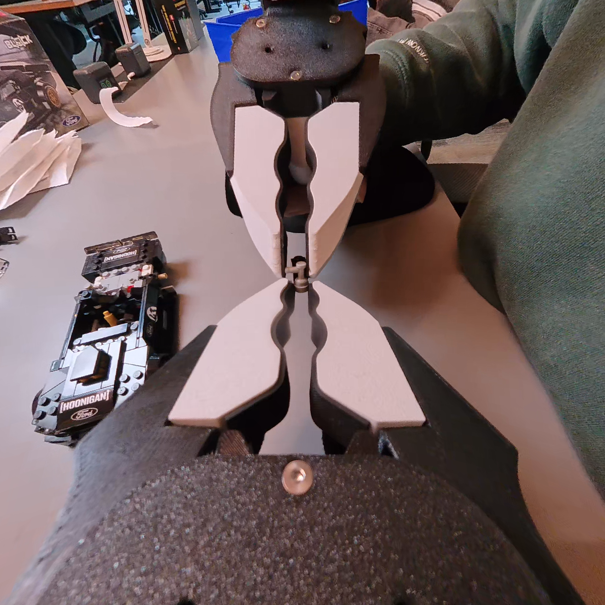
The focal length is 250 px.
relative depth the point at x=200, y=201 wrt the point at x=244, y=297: 0.091 m.
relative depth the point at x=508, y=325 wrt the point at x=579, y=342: 0.057 m.
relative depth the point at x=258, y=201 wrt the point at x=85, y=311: -0.074 m.
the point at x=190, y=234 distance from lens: 0.280 m.
